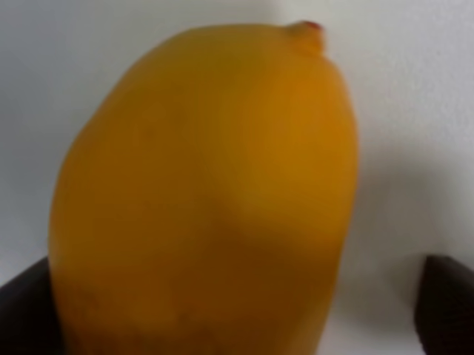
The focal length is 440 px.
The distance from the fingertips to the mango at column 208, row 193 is 56 mm.
